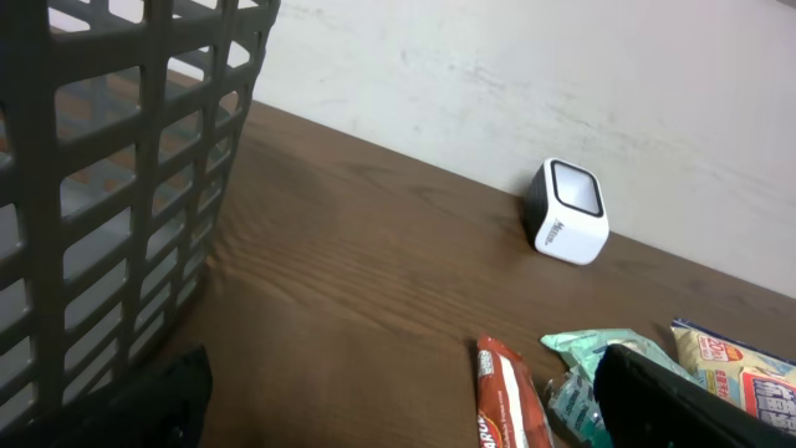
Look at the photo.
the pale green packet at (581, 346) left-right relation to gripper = right
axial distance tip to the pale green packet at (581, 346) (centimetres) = 20
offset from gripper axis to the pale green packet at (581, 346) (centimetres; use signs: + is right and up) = [16, -18]
